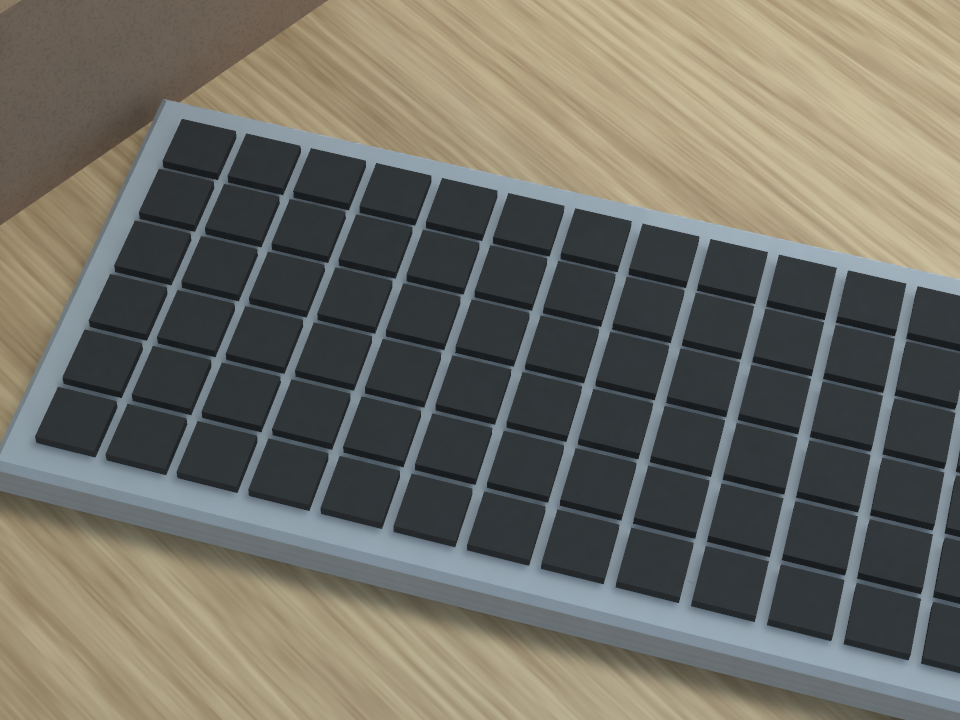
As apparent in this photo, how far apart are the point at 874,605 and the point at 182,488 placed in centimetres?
17.5

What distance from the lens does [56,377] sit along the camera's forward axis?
597 millimetres

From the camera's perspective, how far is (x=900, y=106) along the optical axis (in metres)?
0.677

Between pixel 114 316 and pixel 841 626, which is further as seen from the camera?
pixel 114 316

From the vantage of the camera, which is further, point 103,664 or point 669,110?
point 669,110

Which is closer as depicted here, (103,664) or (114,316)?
(103,664)

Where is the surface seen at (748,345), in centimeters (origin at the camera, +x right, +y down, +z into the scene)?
(7.1, -0.4, 60.8)

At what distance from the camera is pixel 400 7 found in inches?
27.35

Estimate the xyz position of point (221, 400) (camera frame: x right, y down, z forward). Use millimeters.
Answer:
(-67, 10, 591)

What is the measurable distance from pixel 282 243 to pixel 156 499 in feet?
0.277

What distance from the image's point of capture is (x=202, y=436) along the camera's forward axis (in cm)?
58.4

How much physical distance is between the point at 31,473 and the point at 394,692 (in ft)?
0.355

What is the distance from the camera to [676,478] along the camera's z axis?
58.0 centimetres

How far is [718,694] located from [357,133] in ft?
0.664

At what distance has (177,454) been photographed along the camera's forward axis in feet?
1.917

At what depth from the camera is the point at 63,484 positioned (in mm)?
580

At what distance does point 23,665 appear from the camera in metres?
0.565
